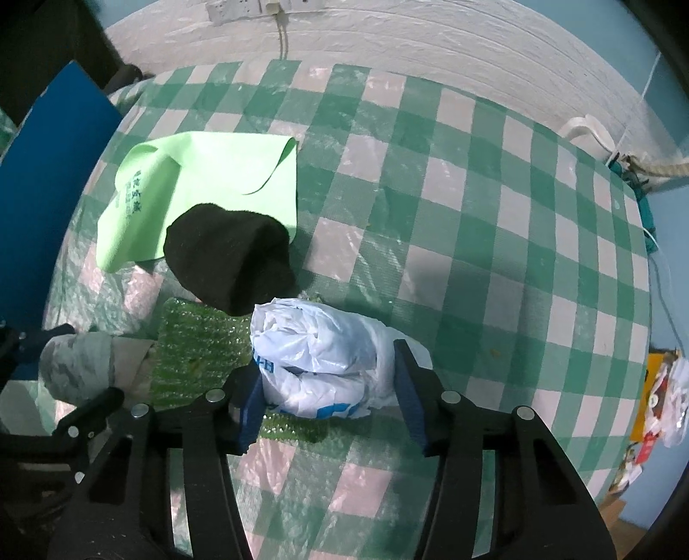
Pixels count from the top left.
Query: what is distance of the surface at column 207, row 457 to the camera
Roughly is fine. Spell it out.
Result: Five centimetres
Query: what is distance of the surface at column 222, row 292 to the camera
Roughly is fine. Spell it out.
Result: Twelve centimetres
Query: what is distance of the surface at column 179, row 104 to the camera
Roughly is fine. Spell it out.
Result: Eighteen centimetres
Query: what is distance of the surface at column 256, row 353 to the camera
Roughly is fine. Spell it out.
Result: Ten centimetres
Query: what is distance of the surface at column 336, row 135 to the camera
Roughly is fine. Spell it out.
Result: Seventeen centimetres
